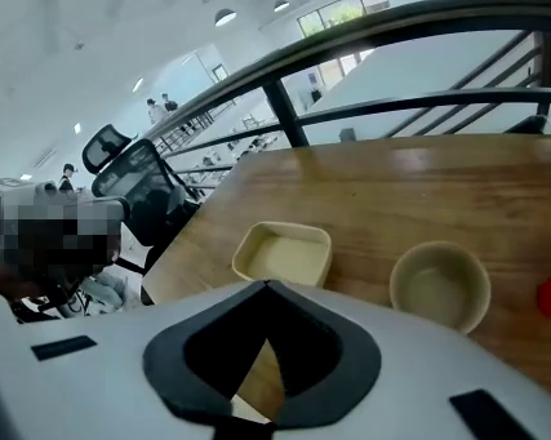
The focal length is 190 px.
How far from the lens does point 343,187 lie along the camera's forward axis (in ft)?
1.36

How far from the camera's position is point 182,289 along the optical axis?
43.4cm

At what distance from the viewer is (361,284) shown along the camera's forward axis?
281mm

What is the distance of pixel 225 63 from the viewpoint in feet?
15.91

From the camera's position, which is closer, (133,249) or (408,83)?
(408,83)

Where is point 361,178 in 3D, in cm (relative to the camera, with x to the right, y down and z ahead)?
(19.2, -8.7, 40.6)

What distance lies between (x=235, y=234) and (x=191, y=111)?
2.233 feet

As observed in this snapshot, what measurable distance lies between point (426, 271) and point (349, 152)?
1.138 feet

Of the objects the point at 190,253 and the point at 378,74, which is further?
the point at 378,74

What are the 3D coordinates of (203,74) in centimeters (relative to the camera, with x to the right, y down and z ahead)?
(-225.6, -451.6, 480.8)

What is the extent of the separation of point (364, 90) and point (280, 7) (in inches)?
228.66

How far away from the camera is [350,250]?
323mm

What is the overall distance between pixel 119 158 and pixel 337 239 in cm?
125.8

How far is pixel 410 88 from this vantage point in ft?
4.37

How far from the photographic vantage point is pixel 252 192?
562 millimetres

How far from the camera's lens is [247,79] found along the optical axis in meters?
0.52

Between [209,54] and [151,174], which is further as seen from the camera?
[209,54]

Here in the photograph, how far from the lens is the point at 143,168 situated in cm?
99.2

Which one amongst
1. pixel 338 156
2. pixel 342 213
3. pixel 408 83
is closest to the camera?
pixel 342 213

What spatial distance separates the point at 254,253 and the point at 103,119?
6175 millimetres

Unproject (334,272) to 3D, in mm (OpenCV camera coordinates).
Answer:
(96, 87, 313)

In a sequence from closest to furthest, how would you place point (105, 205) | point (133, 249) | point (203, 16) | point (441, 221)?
point (105, 205) < point (441, 221) < point (133, 249) < point (203, 16)

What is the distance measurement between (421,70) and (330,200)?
1829 millimetres
